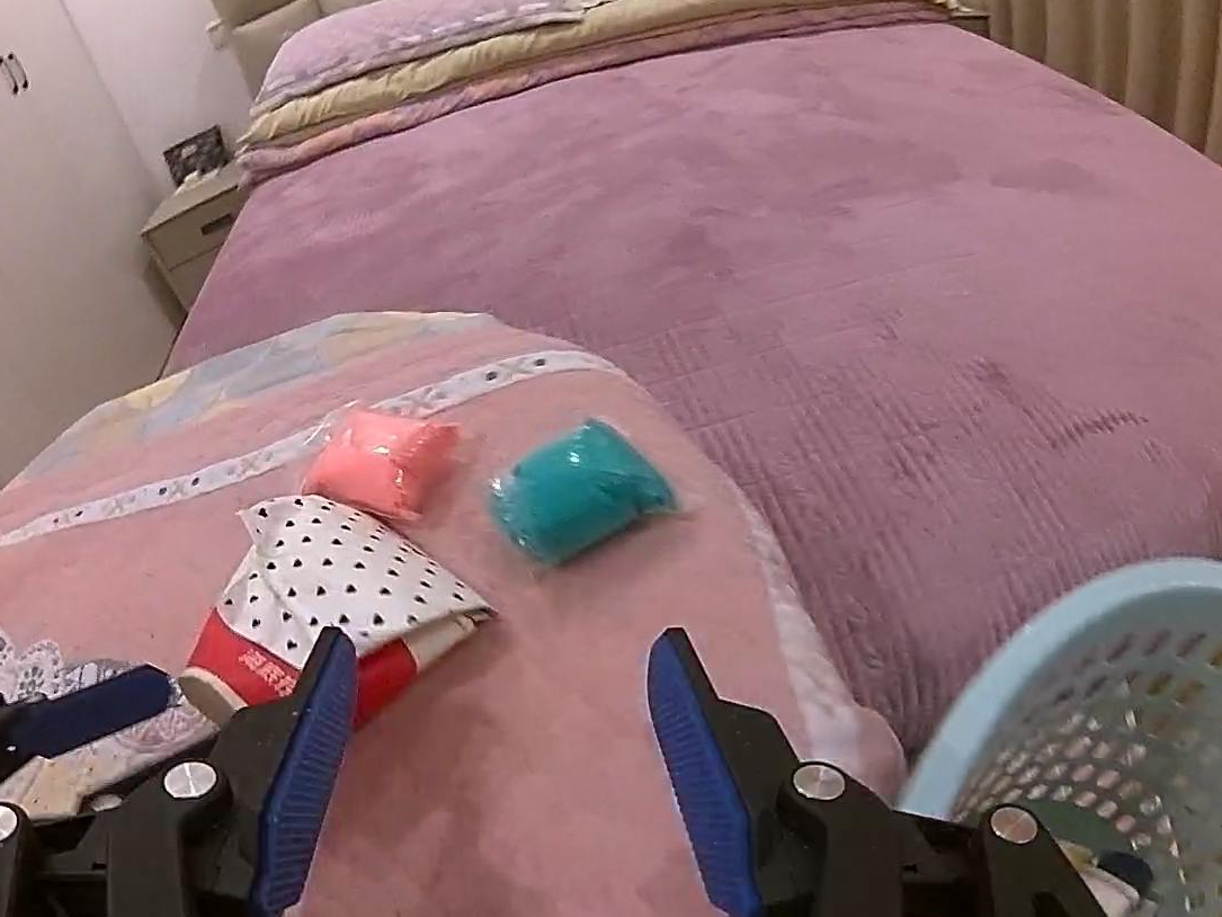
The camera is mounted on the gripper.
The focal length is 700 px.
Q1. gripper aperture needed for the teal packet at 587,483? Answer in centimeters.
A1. Approximately 3.8 cm.

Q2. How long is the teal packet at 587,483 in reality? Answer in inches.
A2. Approximately 2.2 in.

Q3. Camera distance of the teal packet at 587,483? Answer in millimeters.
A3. Approximately 228 mm.

